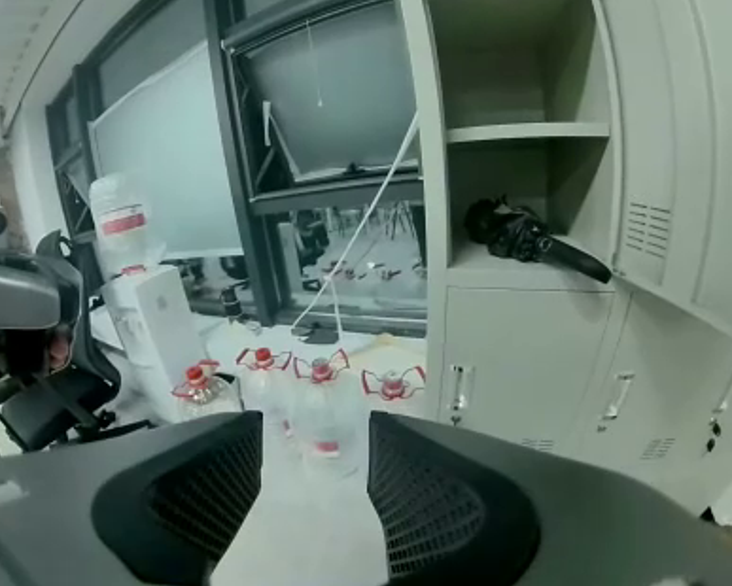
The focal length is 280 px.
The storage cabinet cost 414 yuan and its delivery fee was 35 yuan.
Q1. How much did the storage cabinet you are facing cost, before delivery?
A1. 414 yuan

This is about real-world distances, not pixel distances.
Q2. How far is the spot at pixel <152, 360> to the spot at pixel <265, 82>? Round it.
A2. As the crow flies, the spot at pixel <152, 360> to the spot at pixel <265, 82> is 150 centimetres.

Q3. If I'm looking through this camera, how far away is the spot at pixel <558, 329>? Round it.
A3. Along the camera's viewing axis, the spot at pixel <558, 329> is 42 centimetres out.

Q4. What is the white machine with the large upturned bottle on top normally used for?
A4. Dispensing drinking water

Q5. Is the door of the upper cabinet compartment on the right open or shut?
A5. The upper cabinet door is open.

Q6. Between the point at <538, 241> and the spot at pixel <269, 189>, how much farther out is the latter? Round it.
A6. The depth gap between the point at <538, 241> and the farther spot at pixel <269, 189> is 98 centimetres.

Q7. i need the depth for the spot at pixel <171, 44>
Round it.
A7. The camera is separated from the spot at pixel <171, 44> by 117 centimetres.

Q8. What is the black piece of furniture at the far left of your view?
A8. An office chair

